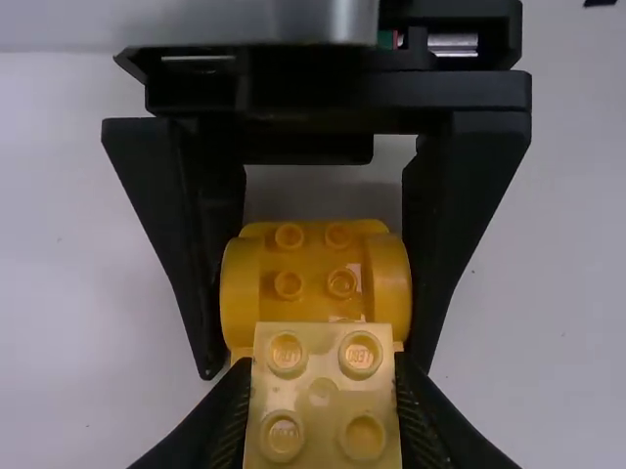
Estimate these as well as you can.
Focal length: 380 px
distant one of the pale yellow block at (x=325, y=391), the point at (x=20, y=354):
the point at (x=20, y=354)
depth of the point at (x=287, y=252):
114 mm
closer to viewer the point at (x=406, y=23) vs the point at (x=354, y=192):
the point at (x=406, y=23)
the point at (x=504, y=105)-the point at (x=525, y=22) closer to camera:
the point at (x=504, y=105)
